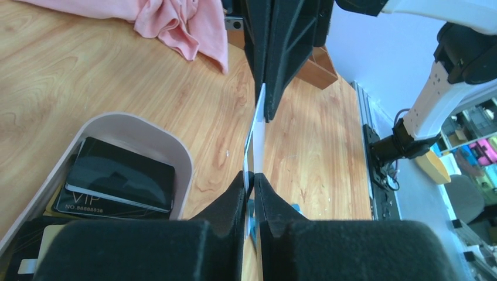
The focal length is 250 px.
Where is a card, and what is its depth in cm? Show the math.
Location: (114, 175)
Endpoints: (74, 162), (173, 185)
Size in the image = √((173 - 74)² + (185 - 162)²) = 102 px
Real size ≈ 8.6 cm
Depth = focal length · real size / size in the image = 250 · 8.6 / 102 = 21.1 cm
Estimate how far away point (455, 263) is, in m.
0.702
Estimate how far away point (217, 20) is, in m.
0.396
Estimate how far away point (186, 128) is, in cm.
31.8
